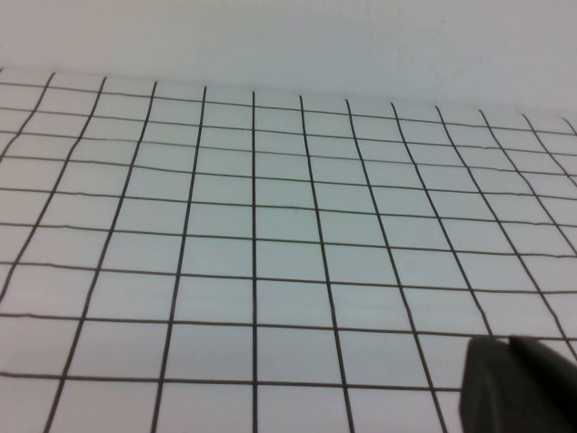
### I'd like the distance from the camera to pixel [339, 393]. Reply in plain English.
Judging by eye, pixel [339, 393] is 33.8 centimeters from the camera.

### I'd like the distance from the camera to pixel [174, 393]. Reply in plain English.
Judging by eye, pixel [174, 393] is 32.1 centimeters from the camera.

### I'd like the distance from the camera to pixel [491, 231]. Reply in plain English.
Judging by eye, pixel [491, 231] is 49.5 centimeters from the camera.

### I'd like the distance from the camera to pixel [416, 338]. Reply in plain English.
Judging by eye, pixel [416, 338] is 38.3 centimeters from the camera.

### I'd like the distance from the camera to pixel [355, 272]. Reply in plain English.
Judging by eye, pixel [355, 272] is 42.7 centimeters from the camera.

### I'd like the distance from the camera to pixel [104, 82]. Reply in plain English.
Judging by eye, pixel [104, 82] is 61.2 centimeters from the camera.

